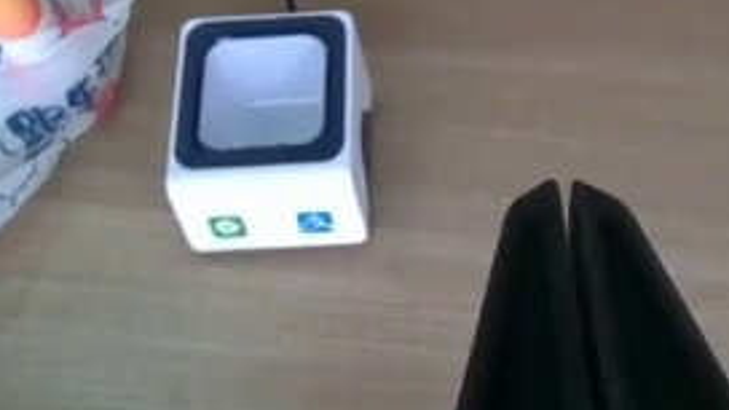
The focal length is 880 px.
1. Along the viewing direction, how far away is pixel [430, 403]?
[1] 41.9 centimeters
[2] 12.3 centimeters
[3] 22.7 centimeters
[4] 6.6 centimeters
[1]
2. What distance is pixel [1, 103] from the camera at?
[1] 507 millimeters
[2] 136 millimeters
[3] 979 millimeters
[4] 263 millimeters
[1]
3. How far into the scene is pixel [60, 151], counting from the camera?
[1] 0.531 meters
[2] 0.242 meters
[1]
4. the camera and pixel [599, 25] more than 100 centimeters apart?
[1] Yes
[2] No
[2]
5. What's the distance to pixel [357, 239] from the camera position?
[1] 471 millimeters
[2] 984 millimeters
[1]
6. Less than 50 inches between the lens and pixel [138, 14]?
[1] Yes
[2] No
[1]
